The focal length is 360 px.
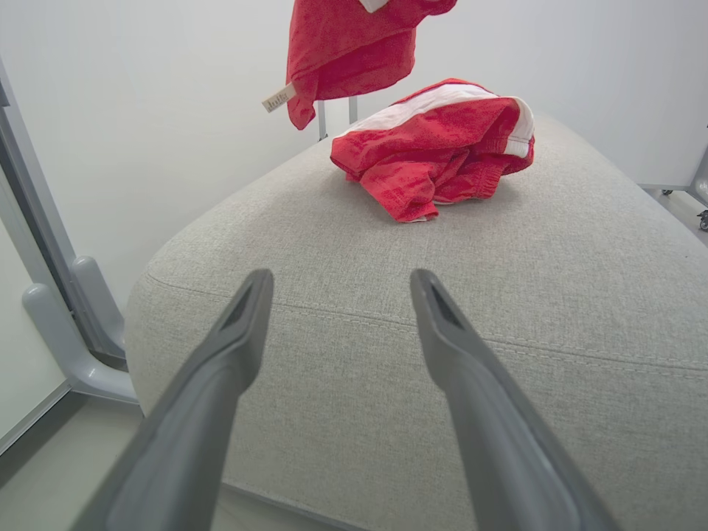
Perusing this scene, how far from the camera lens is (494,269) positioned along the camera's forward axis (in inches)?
10.45

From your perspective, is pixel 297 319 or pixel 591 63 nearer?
pixel 297 319

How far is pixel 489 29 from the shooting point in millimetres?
1105

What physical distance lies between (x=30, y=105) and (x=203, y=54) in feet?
1.303

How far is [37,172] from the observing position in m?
0.472

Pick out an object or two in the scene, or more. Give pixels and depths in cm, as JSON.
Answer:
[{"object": "seat", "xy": [485, 310], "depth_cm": 24.4}]

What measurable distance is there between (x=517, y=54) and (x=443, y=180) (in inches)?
42.68

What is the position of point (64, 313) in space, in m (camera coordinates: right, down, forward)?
(-0.438, 0.073, 0.531)

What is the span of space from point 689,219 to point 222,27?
1533 millimetres

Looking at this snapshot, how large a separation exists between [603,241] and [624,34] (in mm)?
1154

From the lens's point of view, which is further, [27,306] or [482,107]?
[27,306]

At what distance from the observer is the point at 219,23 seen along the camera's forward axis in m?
0.780

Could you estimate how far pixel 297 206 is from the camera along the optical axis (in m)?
0.372

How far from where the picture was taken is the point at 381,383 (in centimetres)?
25.0

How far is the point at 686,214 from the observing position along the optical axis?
1.191m

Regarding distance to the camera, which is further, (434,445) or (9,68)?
(9,68)

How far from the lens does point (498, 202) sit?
340 mm

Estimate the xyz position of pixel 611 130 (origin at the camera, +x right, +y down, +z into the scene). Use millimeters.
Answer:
(856, -448, 1160)
